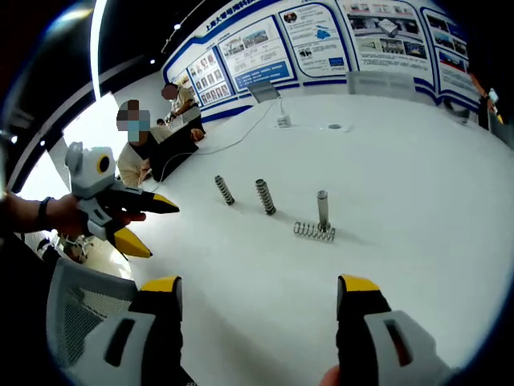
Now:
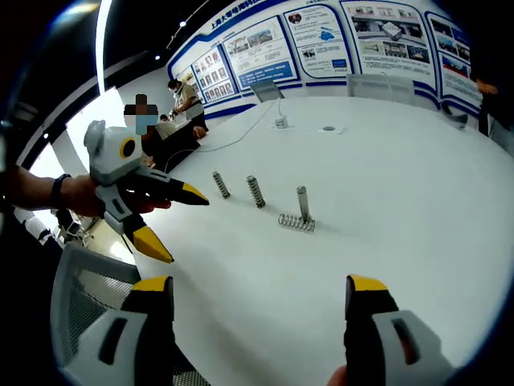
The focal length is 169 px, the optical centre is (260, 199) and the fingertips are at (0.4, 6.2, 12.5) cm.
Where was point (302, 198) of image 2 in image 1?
[322, 204]
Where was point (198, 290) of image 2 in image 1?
[205, 299]
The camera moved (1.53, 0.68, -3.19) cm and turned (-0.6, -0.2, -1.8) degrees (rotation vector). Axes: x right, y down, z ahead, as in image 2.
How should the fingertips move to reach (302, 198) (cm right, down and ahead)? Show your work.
In image 1: (322, 204)
Lens distortion: too large to triangulate
Estimated depth: about 20.3 cm
Right of the camera = (x - centre x) * depth / focal length = (302 - 260) * 20.3 / 169 = 5.0 cm
Down from the camera = (y - centre y) * depth / focal length = (198 - 199) * 20.3 / 169 = -0.1 cm
Offset = (right, down, depth) - fingertips = (5.0, -0.1, 20.3) - (0.4, 6.2, 12.5) = (4.6, -6.3, 7.8) cm
Would the fingertips close on that exact spot? no
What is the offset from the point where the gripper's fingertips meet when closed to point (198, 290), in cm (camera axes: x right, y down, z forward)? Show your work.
In image 1: (205, 299)
Lens distortion: too large to triangulate
Estimated depth: about 19.2 cm
Right of the camera: about -8.2 cm
Down from the camera: about 12.2 cm
Offset = (right, down, depth) - fingertips = (-8.2, 12.2, 19.2) - (0.4, 6.2, 12.5) = (-8.6, 6.0, 6.7) cm
Would the fingertips close on that exact spot? no
